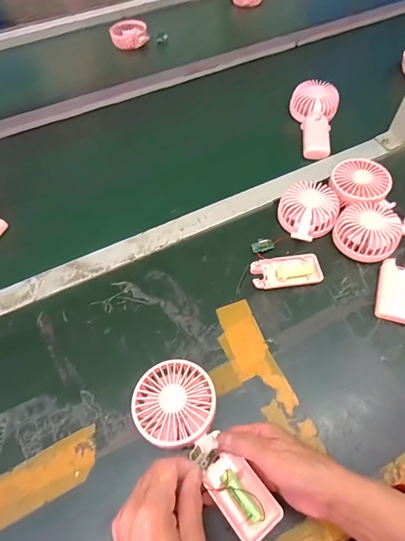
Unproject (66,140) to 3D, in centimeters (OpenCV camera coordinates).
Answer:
(-37.1, -35.6, 94.4)

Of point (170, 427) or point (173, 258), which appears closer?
point (170, 427)

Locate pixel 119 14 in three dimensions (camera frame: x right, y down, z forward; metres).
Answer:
(-0.228, -0.699, 0.944)

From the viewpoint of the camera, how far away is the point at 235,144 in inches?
40.01

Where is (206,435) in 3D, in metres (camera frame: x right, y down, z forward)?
(0.004, 0.169, 0.353)

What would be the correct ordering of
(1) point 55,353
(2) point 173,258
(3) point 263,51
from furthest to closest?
(3) point 263,51 → (2) point 173,258 → (1) point 55,353

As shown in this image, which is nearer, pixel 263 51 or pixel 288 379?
pixel 288 379

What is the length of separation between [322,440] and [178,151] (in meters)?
0.883

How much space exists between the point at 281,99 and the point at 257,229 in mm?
542

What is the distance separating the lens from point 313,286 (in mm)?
479

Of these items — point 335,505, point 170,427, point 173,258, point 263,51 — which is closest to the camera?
point 335,505

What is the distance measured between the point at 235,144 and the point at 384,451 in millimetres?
864

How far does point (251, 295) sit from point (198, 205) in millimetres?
695

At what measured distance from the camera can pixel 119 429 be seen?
38.8 cm

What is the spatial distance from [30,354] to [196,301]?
22.2 cm

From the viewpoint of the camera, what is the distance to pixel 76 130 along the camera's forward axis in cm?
95.2

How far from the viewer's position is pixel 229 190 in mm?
1090

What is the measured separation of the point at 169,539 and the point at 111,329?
0.818ft

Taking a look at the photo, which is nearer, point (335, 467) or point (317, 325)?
point (335, 467)

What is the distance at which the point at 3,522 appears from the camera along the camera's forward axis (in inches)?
13.48

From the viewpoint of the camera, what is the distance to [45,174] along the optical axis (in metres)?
0.933

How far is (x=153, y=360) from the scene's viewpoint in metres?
0.433

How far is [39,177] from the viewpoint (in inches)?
36.38
